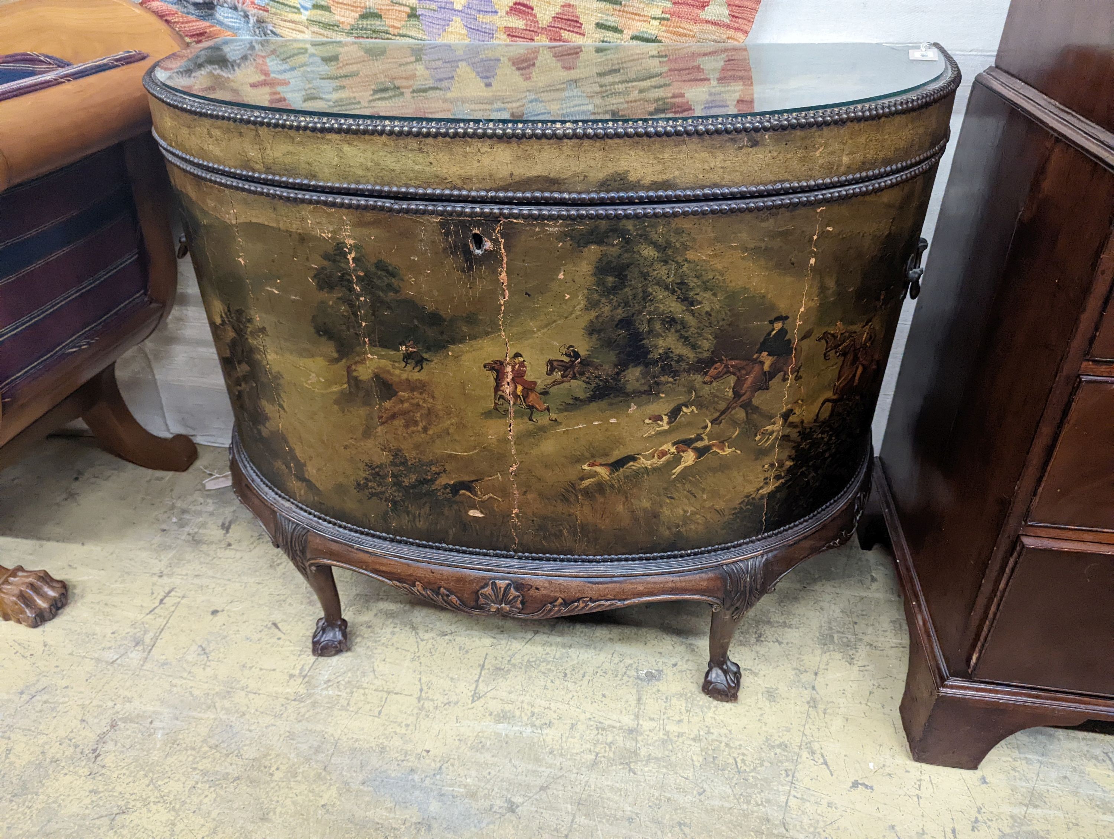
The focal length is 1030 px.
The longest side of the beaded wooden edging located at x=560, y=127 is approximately 83.9 centimeters.
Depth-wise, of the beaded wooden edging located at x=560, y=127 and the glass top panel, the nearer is the beaded wooden edging.
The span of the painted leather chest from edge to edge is 82.6 centimeters.
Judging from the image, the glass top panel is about 98.1 centimeters long.
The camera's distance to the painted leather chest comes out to 115.9 centimeters.
